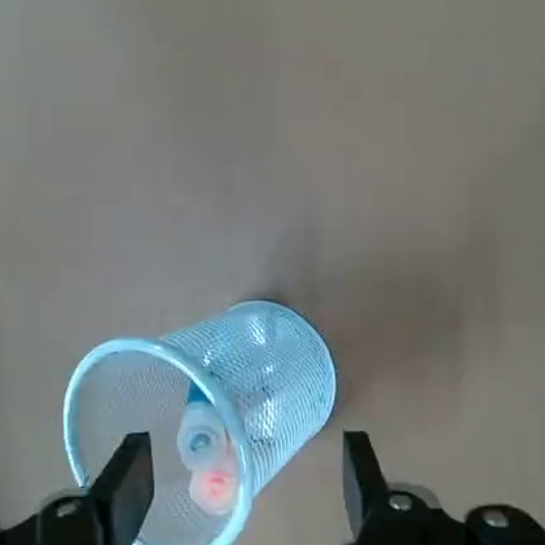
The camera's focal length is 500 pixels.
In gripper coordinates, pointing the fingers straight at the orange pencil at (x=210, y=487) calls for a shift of 1.7 cm to the left and 3.1 cm down.
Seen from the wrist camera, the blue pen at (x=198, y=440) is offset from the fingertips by 2.1 cm to the left.
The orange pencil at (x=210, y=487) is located 4.7 cm from the end effector's fingertips.
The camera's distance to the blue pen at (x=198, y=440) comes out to 18.8 cm.
